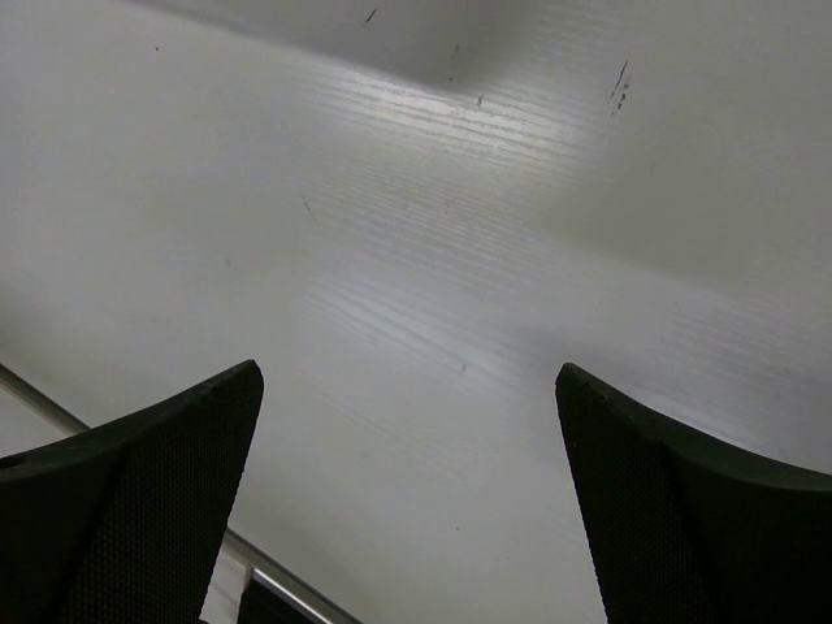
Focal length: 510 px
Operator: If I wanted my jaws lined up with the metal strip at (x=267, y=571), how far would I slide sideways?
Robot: Left 10.8 centimetres.
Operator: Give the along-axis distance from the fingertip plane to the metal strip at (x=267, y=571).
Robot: ~0.7 centimetres.
